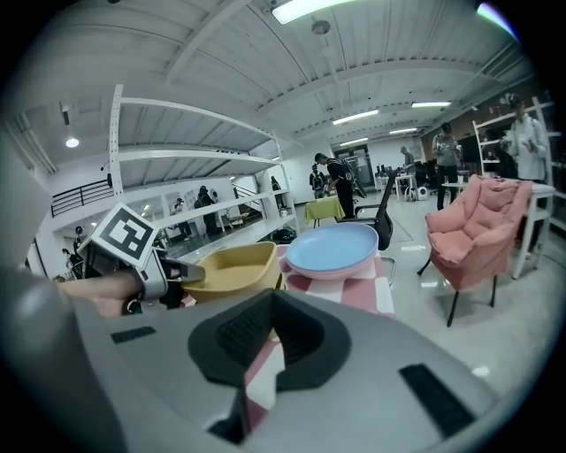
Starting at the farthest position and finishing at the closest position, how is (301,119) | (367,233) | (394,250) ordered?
(301,119) > (394,250) > (367,233)

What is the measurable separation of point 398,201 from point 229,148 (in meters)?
4.857

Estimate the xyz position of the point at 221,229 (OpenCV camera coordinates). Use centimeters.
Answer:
(-181.1, 11.6, 425.5)

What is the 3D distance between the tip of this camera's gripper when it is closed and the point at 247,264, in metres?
0.176

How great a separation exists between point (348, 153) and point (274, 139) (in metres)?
4.256

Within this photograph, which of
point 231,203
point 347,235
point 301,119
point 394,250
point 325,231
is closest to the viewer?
point 347,235

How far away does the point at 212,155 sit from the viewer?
943 millimetres

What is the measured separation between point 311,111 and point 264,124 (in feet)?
4.157

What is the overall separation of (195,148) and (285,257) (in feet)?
5.701

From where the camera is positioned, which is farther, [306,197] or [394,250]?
[306,197]

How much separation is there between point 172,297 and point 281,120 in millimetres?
4070

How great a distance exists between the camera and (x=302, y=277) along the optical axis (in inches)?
12.51

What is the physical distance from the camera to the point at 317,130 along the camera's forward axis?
358.4 cm

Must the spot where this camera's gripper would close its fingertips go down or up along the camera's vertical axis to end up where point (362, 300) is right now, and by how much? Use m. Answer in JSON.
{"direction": "down", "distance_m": 0.080}

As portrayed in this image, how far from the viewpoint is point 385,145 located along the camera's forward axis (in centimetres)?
386.2

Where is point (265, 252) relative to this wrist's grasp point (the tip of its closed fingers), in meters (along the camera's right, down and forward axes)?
(-0.013, -0.002, 0.145)

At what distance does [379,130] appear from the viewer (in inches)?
146.84

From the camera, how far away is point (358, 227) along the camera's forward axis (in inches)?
14.77

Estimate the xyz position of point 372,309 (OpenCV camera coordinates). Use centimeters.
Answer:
(16.0, 13.8, 17.3)

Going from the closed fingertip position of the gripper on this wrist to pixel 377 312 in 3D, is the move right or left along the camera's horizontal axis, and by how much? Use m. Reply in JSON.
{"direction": "right", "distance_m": 0.169}

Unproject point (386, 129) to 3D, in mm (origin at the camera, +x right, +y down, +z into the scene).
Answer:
(4234, -3695, 3582)

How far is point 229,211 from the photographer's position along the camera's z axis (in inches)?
168.65

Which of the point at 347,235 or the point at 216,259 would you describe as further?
the point at 347,235

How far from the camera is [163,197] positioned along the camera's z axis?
4543mm

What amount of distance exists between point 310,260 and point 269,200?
6.727 feet

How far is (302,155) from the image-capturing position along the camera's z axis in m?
4.893

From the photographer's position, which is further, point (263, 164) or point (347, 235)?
point (263, 164)
